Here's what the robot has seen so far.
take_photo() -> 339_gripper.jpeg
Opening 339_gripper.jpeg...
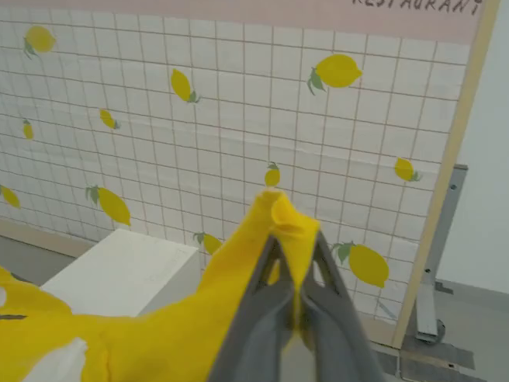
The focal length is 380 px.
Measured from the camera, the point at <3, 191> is 40.4 inches away.
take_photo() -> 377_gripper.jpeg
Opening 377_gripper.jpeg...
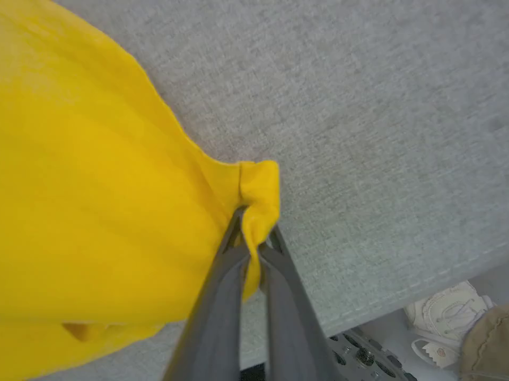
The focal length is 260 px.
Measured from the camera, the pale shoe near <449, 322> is 14.0 inches away.
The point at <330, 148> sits 3.8 inches from the camera.
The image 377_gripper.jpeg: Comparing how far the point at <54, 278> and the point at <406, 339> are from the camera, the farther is the point at <406, 339>.
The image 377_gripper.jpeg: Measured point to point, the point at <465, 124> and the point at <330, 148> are 1.9 inches apart.
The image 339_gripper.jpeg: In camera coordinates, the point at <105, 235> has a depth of 37.7 inches.
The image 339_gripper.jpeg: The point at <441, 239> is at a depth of 29.5 inches.
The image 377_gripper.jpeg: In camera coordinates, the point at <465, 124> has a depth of 3.7 inches.
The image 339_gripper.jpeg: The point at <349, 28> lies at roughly 22.0 inches from the camera.
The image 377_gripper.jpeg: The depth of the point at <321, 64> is 3.7 inches.
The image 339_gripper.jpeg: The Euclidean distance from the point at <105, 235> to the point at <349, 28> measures 28.6 inches.
